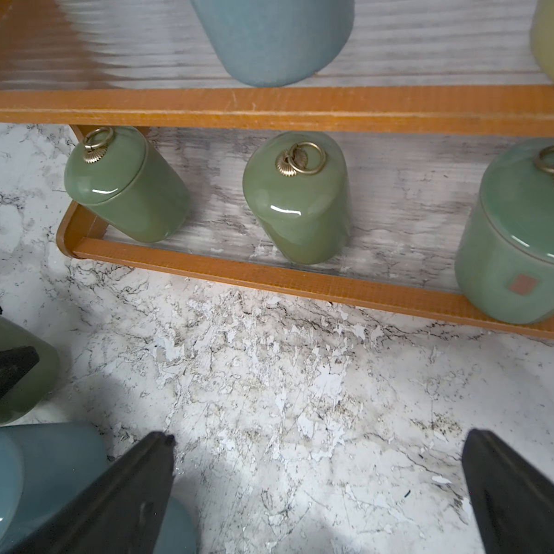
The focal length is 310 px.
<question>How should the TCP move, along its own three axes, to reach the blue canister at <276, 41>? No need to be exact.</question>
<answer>2 centimetres left; 11 centimetres up; 10 centimetres forward</answer>
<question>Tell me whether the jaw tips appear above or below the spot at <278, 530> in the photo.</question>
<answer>above</answer>
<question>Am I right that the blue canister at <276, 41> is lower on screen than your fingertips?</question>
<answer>no</answer>
